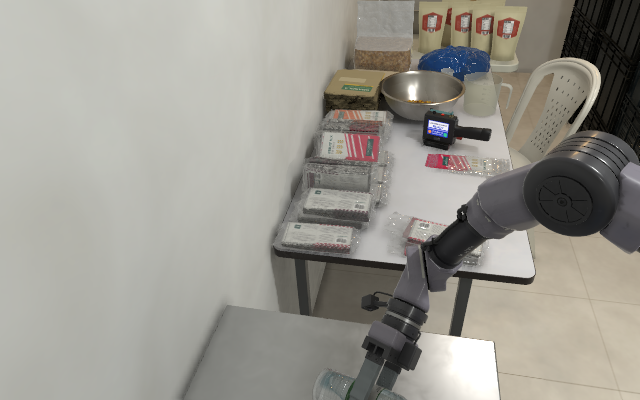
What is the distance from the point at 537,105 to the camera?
12.092 feet

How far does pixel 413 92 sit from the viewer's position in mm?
2104

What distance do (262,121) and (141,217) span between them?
1.862 feet

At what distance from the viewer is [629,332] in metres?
1.969

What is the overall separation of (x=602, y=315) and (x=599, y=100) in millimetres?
1539

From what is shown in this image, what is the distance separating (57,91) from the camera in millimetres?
515

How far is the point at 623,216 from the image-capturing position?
1.581ft

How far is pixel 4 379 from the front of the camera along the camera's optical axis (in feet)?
1.569

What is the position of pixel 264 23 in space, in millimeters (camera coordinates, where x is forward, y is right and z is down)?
(1155, -136, -432)

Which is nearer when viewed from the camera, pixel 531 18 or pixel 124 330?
pixel 124 330

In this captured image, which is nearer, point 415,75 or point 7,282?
point 7,282

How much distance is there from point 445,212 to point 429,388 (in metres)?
0.693

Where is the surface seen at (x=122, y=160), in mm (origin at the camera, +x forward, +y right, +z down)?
(640, -268, -54)

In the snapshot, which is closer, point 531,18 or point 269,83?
point 269,83

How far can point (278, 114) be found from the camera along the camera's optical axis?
1.338 m

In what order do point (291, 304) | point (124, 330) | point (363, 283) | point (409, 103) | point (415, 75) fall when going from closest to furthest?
point (124, 330) < point (291, 304) < point (409, 103) < point (415, 75) < point (363, 283)

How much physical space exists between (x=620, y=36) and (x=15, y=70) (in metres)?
3.145

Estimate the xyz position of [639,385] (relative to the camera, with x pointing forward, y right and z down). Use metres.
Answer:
(1.777, 1.202, 0.698)

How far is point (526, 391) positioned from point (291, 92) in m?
1.399

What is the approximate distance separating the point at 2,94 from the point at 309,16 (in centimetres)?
128.6

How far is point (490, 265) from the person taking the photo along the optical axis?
1.273m

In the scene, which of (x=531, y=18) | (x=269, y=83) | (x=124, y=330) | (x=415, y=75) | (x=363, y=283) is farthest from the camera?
(x=531, y=18)

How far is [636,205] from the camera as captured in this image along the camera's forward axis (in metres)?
0.477
